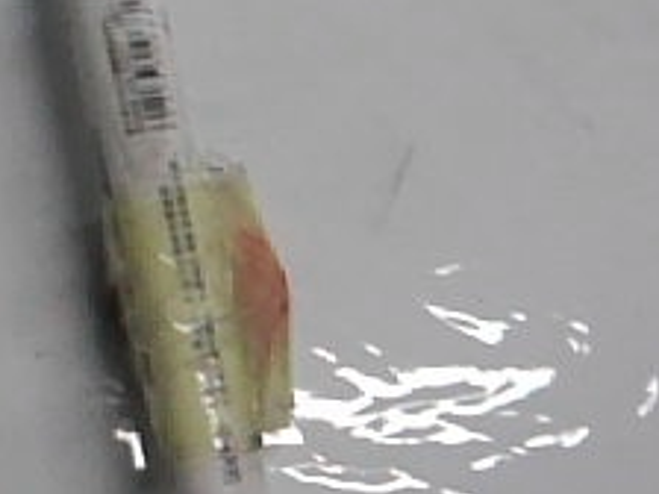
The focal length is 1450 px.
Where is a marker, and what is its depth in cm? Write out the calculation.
Pixel: (195, 266)
Edges: (121, 299), (278, 262)
Apparent size = √((278 - 121)² + (299 - 262)²) = 161 px
Actual size ≈ 2.7 cm
Distance = focal length · actual size / apparent size = 1450 · 2.7 / 161 = 24.3 cm
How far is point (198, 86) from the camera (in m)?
0.250
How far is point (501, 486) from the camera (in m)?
0.258
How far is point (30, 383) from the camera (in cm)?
24.5
